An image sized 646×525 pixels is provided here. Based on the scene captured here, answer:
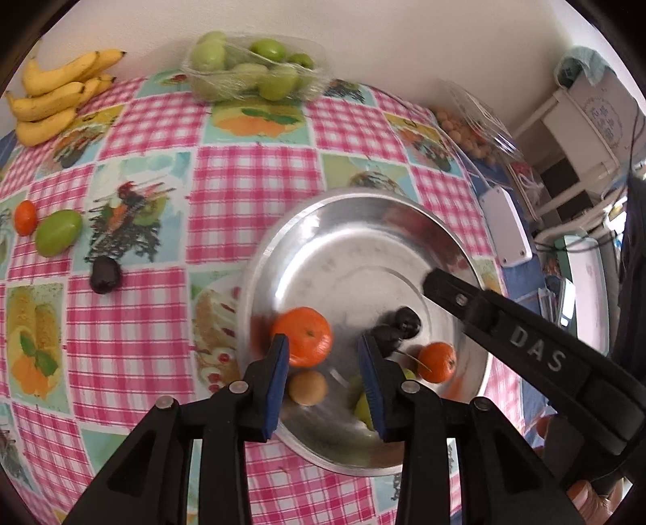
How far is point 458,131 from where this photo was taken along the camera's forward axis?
0.35 m

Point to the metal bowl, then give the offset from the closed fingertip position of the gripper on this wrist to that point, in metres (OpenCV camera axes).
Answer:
(259, 275), offset (-0.040, -0.036, 0.026)

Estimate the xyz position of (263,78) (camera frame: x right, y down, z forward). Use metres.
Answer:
(-0.065, -0.224, 0.207)

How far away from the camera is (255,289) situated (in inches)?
6.04

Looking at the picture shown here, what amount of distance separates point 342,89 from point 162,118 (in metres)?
0.27

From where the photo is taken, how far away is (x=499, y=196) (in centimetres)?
28.7

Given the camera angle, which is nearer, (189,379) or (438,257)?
(189,379)

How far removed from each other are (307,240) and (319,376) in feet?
0.34

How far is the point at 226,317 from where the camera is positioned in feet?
0.56

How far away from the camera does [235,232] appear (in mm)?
191

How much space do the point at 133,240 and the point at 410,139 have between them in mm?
367

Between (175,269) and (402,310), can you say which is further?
(402,310)

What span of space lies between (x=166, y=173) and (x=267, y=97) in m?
0.16

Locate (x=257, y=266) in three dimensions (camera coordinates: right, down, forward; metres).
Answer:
(-0.041, -0.007, 0.156)

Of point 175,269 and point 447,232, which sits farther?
point 447,232

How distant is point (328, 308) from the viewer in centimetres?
19.7

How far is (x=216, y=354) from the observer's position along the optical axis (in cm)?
16.1

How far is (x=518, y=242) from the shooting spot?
0.869ft
